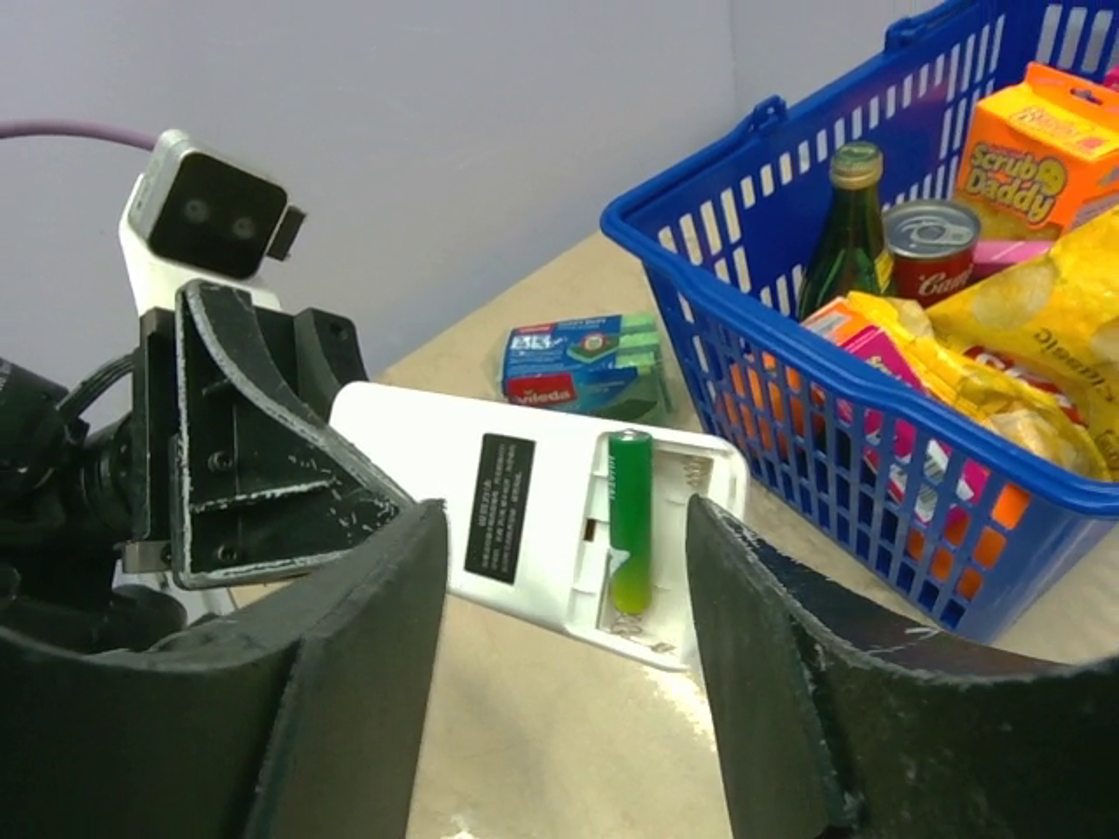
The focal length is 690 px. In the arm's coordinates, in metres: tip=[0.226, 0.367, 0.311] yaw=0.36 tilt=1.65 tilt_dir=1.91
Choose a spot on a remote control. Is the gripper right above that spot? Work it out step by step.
Remote control: pixel (560, 546)
Spot straight below the gripper: (583, 552)
Offset right in the picture ≈ -0.005 m
Offset up in the picture ≈ 0.003 m
Picture right, in the arm's axes = (cos(yaw), sin(yaw)) = (cos(0.36), sin(0.36)) = (0.936, 0.352)
Picture up, in the arm's axes = (-sin(yaw), cos(yaw)) = (-0.352, 0.936)
Move = offset right × picture right + offset up × picture up = -0.005 × (0.936, 0.352) + 0.003 × (-0.352, 0.936) = (-0.006, 0.001) m
Goal = tip + move = (0.226, 0.367) + (-0.006, 0.001) = (0.220, 0.368) m
Distance to move = √((-0.006)² + 0.001²) = 0.006 m
Lined up (within 0.02 m)? 0.006 < 0.02, so yes
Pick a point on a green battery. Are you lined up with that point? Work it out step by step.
Green battery: pixel (628, 521)
Spot straight below the gripper: (583, 552)
Offset right in the picture ≈ 0.013 m
Offset up in the picture ≈ 0.000 m
Picture right, in the arm's axes = (cos(yaw), sin(yaw)) = (cos(0.36), sin(0.36)) = (0.936, 0.352)
Picture up, in the arm's axes = (-sin(yaw), cos(yaw)) = (-0.352, 0.936)
Move = offset right × picture right + offset up × picture up = 0.013 × (0.936, 0.352) + 0.000 × (-0.352, 0.936) = (0.012, 0.005) m
Goal = tip + move = (0.226, 0.367) + (0.012, 0.005) = (0.238, 0.372) m
Distance to move = √(0.012² + 0.005²) = 0.013 m
Lined up (within 0.02 m)? 0.013 < 0.02, so yes
